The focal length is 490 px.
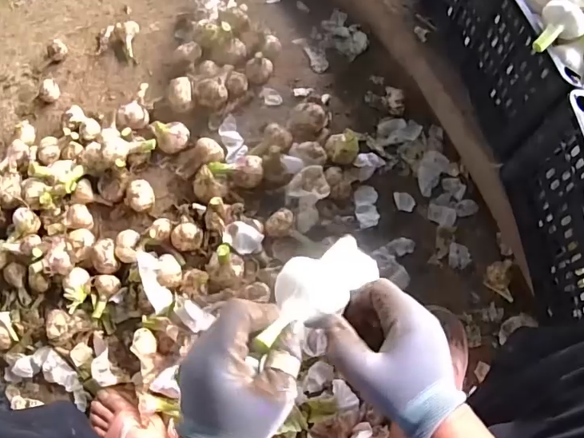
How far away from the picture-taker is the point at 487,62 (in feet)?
2.314

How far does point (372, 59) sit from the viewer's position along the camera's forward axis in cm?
91.4

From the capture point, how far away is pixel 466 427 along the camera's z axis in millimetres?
324

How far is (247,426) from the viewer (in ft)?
1.006

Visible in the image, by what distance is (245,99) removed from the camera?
2.771ft

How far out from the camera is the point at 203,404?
31.6cm
